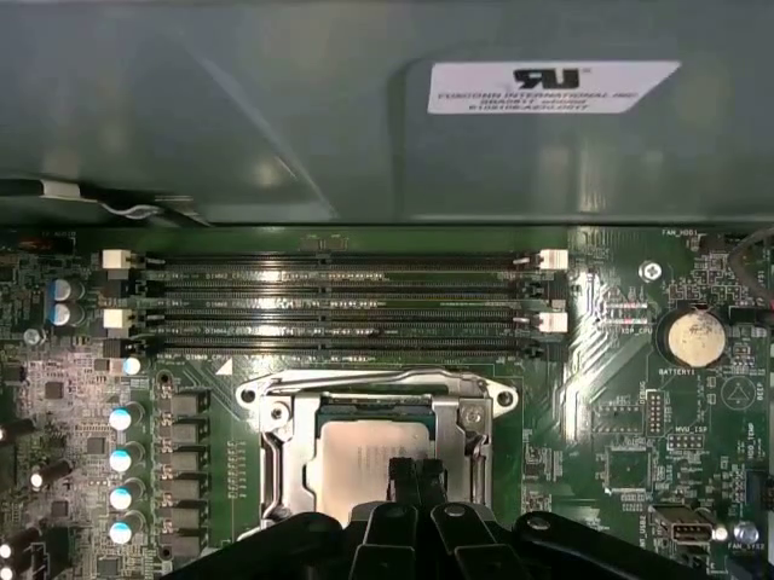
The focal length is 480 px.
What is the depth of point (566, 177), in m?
0.111
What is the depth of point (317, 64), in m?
0.061
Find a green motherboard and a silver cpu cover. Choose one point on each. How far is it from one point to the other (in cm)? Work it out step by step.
Green motherboard: pixel (641, 413), depth ≈ 17.3 cm
Silver cpu cover: pixel (331, 428), depth ≈ 17.0 cm
Offset across the image ≈ 11.2 cm
Depth offset = 17.3 - 17.0 = 0.3 cm
Straight-line distance = sqrt(offset across the image^2 + depth offset^2) = sqrt(11.2^2 + 0.3^2) = 11.2 cm
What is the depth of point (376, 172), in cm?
11.1
